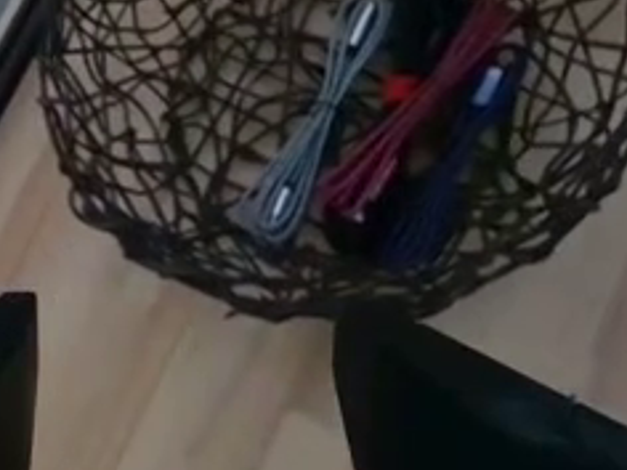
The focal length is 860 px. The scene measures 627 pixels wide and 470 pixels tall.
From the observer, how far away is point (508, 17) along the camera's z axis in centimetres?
51.7

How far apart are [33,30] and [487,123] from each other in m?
0.301

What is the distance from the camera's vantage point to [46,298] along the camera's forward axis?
0.517 m

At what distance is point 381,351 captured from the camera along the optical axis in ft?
0.311

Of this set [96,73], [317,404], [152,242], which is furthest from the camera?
[96,73]

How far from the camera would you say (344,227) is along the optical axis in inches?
19.13

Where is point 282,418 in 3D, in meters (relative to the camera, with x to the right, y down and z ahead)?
(-0.019, 0.102, 0.494)

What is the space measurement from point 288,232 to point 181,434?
0.130 meters

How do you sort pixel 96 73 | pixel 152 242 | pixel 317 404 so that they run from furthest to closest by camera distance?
pixel 96 73 > pixel 317 404 > pixel 152 242

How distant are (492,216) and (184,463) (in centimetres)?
21.9

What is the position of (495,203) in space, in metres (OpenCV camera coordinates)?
(0.097, -0.018, 0.509)

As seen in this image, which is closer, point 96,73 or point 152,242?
point 152,242

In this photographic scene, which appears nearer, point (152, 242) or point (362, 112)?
point (152, 242)

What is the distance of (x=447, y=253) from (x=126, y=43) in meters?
0.249

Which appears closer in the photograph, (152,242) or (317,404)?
(152,242)

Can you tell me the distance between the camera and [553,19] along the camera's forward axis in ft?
1.706

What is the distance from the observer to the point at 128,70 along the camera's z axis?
556 mm

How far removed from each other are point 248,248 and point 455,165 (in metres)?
0.125

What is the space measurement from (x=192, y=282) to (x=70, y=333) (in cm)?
14.2

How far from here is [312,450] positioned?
48.8cm

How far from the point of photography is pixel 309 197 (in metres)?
0.510

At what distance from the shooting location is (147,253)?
1.359 feet

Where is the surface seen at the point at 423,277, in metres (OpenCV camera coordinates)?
(0.056, 0.022, 0.488)
